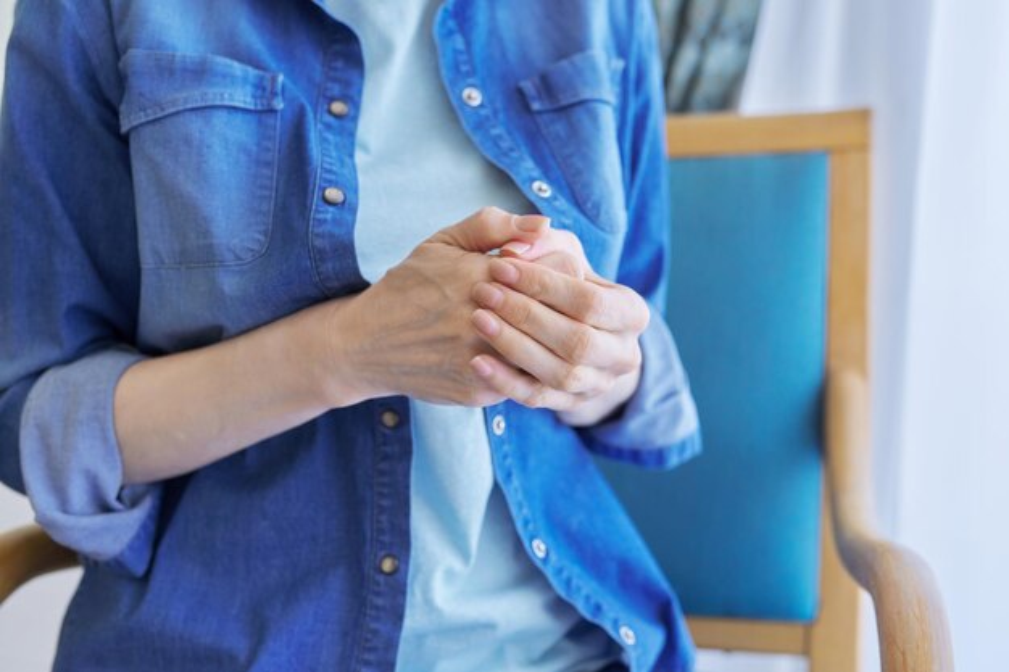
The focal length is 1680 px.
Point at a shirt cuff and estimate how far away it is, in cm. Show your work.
Position in the image: (86, 464)
Edges: (62, 366), (108, 563)
Apparent span = √((108 − 62)² + (563 − 366)²) = 202 px
True span ≈ 13.0 cm
Depth = focal length × true span ÷ apparent span = 1680 × 13.0 ÷ 202 = 108.1 cm
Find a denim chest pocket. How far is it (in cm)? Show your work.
Position in the image: (200, 157)
Edges: (191, 55), (211, 265)
Apparent span = √((211 − 191)² + (265 − 55)²) = 211 px
True span ≈ 13.5 cm
Depth = focal length × true span ÷ apparent span = 1680 × 13.5 ÷ 211 = 107.5 cm
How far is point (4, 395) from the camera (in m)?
1.097
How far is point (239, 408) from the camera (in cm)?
107.4
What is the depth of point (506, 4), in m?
1.201
